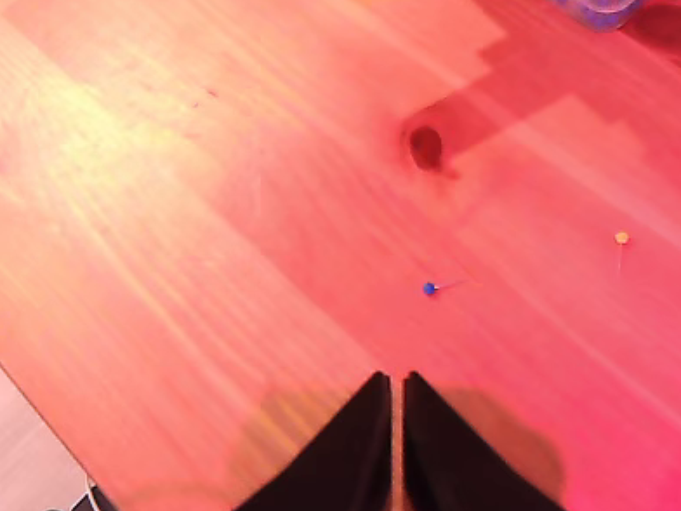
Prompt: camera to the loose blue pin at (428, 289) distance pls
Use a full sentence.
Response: In camera coordinates, the loose blue pin at (428, 289) has a depth of 24.7 centimeters.

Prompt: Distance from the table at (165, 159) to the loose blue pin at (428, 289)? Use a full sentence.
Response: The distance of the loose blue pin at (428, 289) from the table at (165, 159) is about 11.0 centimeters.

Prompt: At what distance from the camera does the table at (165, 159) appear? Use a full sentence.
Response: Looking through the camera, the table at (165, 159) is about 28.9 centimeters away.

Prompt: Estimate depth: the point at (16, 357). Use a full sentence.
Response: Relative to the camera, the point at (16, 357) sits at a depth of 27.6 centimeters.

